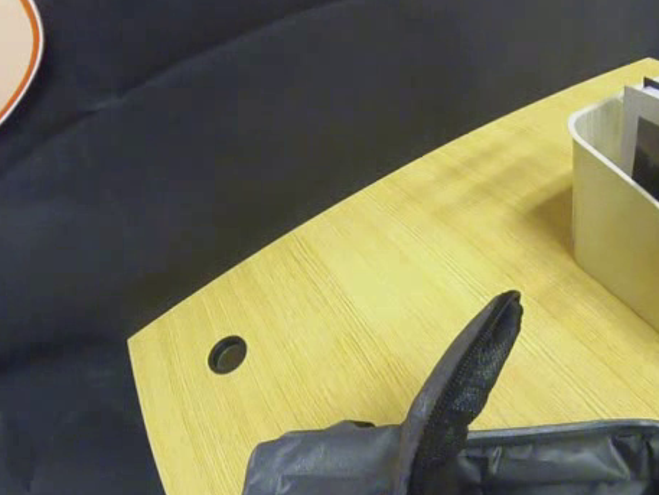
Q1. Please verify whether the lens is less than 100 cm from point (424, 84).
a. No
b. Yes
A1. b

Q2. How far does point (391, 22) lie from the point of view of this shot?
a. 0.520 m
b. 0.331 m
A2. a

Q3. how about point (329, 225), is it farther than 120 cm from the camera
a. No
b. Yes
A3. a

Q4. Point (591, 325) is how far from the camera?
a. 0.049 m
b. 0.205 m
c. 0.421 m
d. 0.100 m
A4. c

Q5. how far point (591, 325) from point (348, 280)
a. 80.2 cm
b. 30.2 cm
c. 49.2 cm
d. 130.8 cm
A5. b

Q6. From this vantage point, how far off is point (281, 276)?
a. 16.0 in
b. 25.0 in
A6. b

